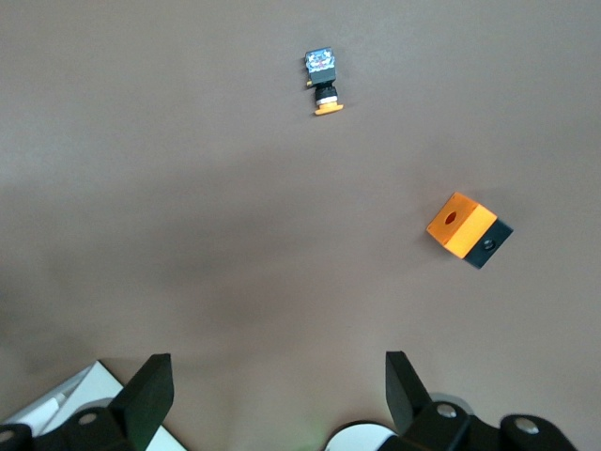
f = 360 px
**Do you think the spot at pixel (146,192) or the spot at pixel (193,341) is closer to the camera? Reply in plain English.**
It looks like the spot at pixel (146,192) is nearer.

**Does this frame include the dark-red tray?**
Nope

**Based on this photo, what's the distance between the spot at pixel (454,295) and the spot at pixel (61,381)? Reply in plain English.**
About 0.69 metres.

